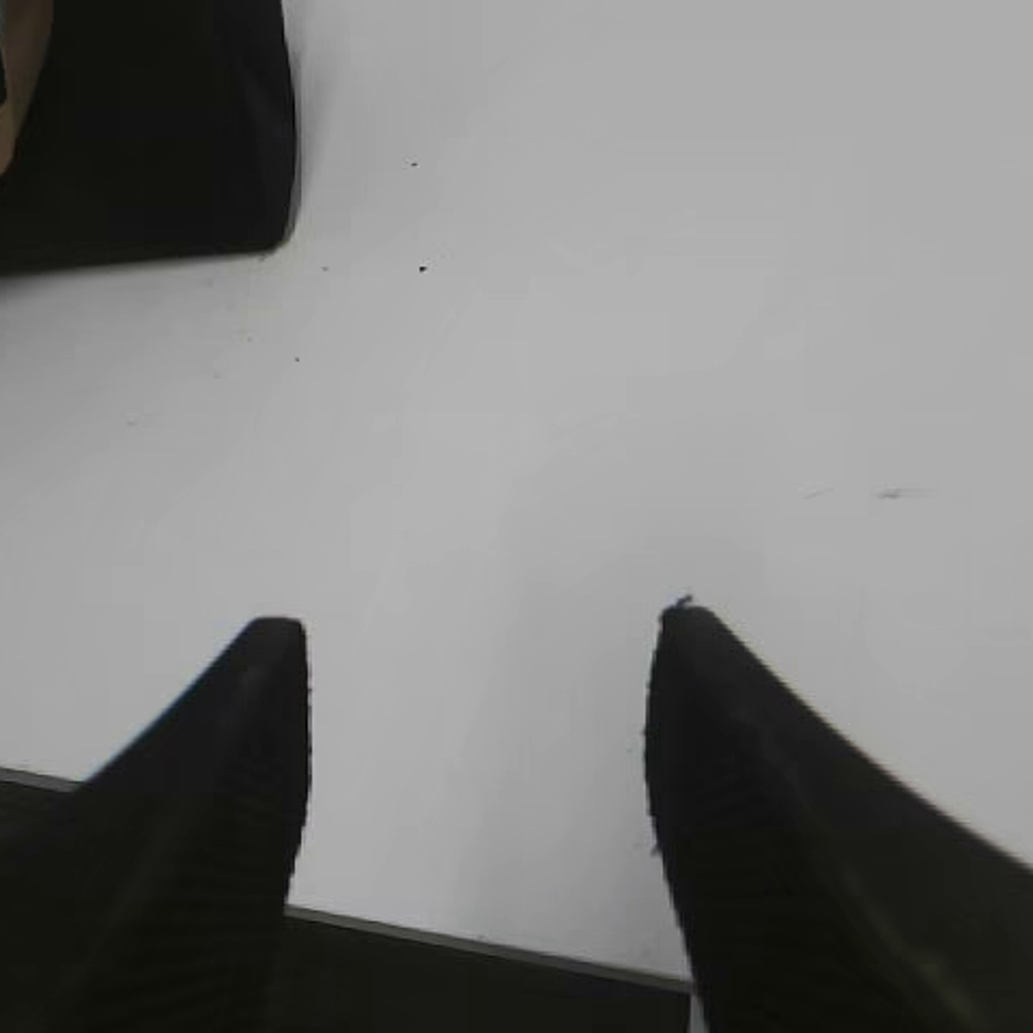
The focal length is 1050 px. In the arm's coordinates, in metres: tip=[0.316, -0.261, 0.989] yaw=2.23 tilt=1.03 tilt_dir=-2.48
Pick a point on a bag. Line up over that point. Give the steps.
Bag: at (59, 108)
Spot straight below the gripper: (476, 994)
Gap right in the picture ≈ -0.148 m
Gap up in the picture ≈ 0.288 m
Picture right, in the arm's axes = (cos(yaw), sin(yaw)) = (cos(2.23), sin(2.23)) = (-0.612, 0.790)
Picture up, in the arm's axes = (-sin(yaw), cos(yaw)) = (-0.790, -0.612)
Move = gap right × picture right + gap up × picture up = -0.148 × (-0.612, 0.790) + 0.288 × (-0.790, -0.612) = (-0.137, -0.293) m
Goal = tip + move = (0.316, -0.261) + (-0.137, -0.293) = (0.179, -0.554) m
Length of the move = √((-0.137)² + (-0.293)²) = 0.323 m
Already lined up (within 0.02 m)? 0.323 ≥ 0.02, so no
